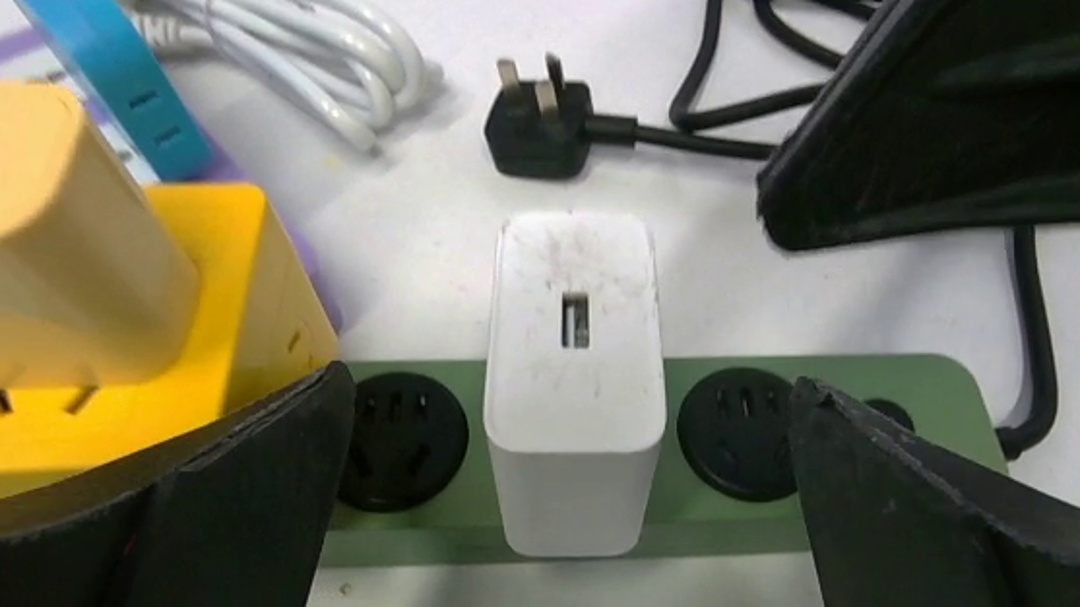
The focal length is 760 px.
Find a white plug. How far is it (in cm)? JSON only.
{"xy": [574, 408], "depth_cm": 13.0}
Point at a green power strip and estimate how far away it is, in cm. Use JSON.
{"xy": [691, 518], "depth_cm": 18.0}
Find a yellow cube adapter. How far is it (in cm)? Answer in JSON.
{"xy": [161, 305], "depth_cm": 12.2}
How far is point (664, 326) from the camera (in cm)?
24.4
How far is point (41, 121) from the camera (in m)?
0.100
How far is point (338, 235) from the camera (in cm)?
25.7
